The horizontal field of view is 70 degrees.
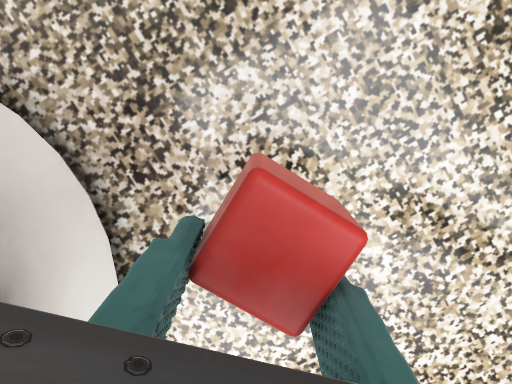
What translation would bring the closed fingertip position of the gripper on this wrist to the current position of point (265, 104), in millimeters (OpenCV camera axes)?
(8, -92, 70)

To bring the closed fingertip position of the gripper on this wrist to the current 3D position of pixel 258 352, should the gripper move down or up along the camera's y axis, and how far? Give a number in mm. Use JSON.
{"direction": "down", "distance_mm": 99}

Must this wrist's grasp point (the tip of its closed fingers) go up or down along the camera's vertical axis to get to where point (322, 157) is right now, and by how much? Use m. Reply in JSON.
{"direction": "up", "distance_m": 0.056}

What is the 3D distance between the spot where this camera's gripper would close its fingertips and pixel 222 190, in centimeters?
9.3

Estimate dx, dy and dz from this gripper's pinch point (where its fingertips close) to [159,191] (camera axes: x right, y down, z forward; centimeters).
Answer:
(-7.0, -3.2, 8.4)

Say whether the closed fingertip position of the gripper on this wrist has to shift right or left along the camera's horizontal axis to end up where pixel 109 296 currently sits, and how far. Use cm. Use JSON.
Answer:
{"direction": "left", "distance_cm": 3.8}

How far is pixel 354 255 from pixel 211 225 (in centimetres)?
5.8

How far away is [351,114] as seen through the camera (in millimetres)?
254

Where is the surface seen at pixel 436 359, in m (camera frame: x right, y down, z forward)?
(0.147, 0.137, 0.298)

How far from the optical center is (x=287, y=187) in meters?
0.126

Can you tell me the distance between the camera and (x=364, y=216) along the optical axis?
27.1cm

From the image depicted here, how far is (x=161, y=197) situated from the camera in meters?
0.268

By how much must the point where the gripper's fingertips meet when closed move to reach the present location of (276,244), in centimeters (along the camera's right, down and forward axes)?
(0.8, -1.3, -5.4)

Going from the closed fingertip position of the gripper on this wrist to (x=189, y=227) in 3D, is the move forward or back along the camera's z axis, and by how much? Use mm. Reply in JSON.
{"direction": "back", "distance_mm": 22}

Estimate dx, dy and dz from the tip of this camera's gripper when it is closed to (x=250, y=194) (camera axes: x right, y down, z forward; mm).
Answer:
(-1, -30, -58)

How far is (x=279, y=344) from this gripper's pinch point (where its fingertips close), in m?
0.147

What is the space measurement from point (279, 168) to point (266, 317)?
2.33 inches

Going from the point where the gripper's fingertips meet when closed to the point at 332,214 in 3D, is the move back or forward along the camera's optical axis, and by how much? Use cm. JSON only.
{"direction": "back", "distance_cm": 5.5}

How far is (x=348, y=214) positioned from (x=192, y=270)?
64 millimetres

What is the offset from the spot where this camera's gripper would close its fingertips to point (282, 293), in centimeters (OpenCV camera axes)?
(1.1, 0.6, -5.0)
